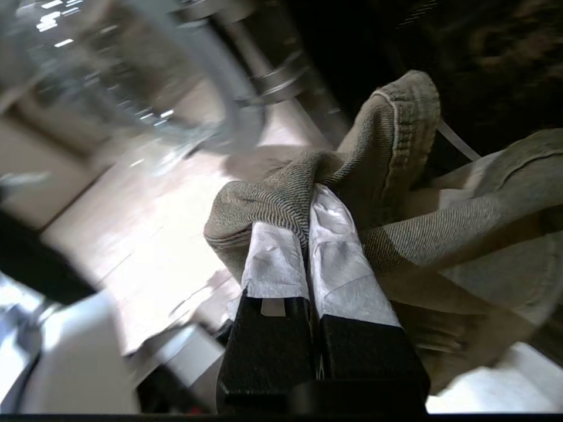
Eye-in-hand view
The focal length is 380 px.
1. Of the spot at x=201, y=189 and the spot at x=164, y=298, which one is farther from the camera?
Probably the spot at x=201, y=189.
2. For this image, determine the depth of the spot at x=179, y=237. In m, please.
About 1.28 m from the camera.
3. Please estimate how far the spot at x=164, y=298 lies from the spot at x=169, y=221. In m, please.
That's roughly 0.29 m.
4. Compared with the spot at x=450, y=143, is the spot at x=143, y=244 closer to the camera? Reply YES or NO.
NO
